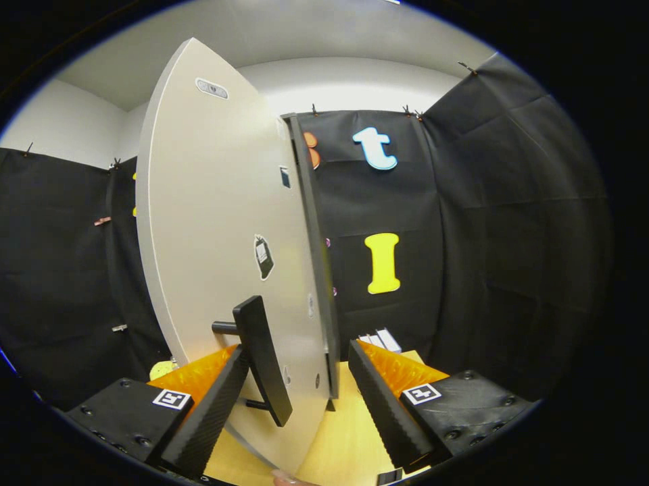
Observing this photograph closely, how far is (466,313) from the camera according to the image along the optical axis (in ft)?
2.658

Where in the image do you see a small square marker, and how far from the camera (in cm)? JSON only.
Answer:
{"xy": [172, 399], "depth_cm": 5.1}

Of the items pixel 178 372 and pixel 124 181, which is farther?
pixel 124 181

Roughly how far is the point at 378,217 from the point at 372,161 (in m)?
0.296

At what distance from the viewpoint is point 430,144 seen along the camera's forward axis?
0.941 m

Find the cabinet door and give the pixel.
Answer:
(215, 223)

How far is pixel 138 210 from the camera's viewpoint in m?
0.092

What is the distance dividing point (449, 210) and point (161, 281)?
42.56 inches

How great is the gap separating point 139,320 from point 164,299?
1.192m

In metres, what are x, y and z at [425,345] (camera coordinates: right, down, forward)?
(0.554, 0.605, 0.963)

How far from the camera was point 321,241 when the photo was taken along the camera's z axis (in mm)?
418

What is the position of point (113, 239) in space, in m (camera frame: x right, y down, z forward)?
(-1.112, -0.041, 0.783)

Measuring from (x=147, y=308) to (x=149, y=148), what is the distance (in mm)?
1144

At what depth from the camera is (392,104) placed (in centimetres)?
95.8

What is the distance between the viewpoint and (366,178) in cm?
94.4

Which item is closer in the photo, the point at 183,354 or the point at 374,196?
the point at 183,354

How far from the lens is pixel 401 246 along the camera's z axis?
0.955 metres

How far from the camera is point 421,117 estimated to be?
0.939 metres
